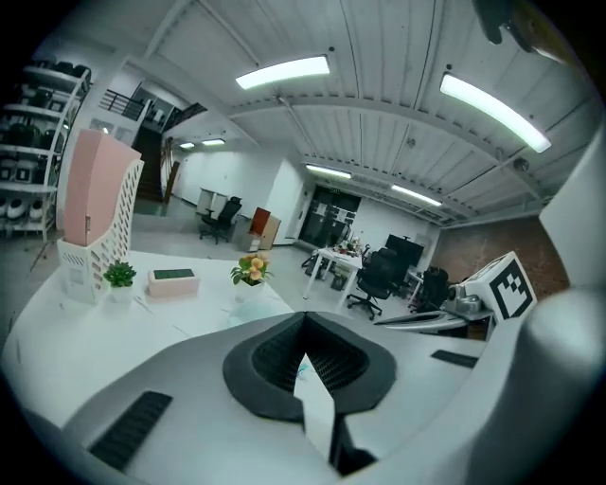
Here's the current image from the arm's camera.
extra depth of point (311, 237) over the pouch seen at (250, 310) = 15.5 feet
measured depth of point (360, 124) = 6.1 feet
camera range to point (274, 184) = 10.7 feet
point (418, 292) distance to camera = 9.3 feet
